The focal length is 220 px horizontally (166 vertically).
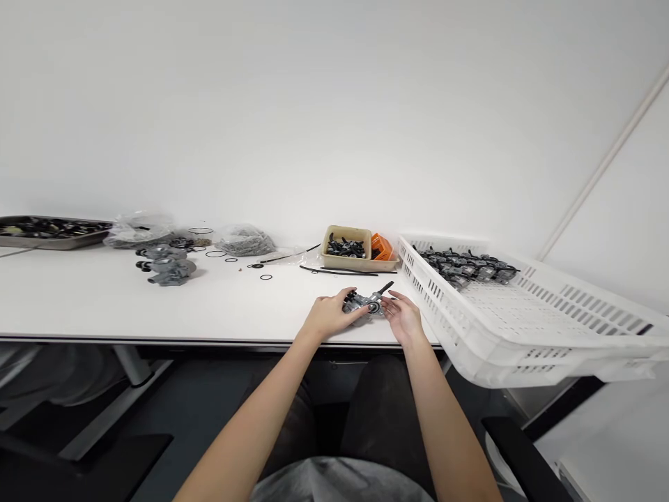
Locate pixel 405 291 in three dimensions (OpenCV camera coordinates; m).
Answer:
(0.206, 0.152, 0.593)

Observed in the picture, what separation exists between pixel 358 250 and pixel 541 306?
0.601 m

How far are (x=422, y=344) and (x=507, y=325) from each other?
0.893 feet

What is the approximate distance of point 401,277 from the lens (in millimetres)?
678

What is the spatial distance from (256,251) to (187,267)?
20.5 cm

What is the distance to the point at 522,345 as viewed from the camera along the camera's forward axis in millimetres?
254

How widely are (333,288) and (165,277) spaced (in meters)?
0.376

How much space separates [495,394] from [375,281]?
1132 millimetres

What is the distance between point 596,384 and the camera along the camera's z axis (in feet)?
1.440

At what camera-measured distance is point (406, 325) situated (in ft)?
1.266

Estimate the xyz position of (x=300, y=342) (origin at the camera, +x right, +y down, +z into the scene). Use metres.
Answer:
(-0.051, 0.196, 0.369)

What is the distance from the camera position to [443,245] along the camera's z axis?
812 mm

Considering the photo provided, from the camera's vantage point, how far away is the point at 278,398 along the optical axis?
0.999 feet

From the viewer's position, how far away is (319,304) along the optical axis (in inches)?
17.40

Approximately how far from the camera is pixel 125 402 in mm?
956

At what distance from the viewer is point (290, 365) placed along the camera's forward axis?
1.087 ft

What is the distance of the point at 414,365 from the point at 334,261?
0.431 meters

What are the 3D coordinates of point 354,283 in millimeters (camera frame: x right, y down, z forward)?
(63, 124, 621)
